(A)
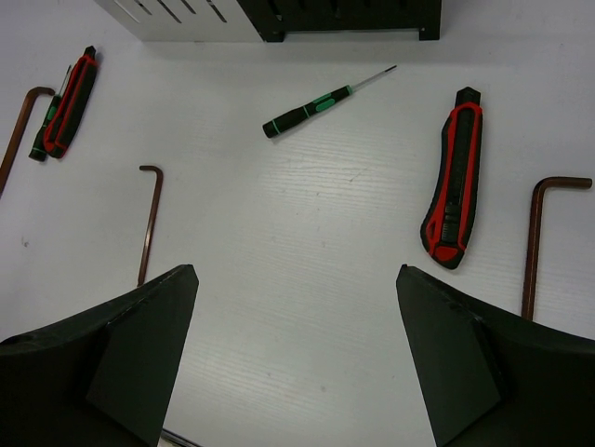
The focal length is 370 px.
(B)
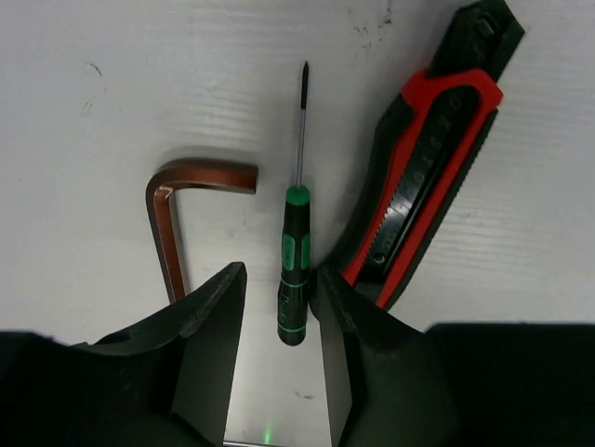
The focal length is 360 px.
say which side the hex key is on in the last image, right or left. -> Left
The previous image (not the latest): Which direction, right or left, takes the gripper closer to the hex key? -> Right
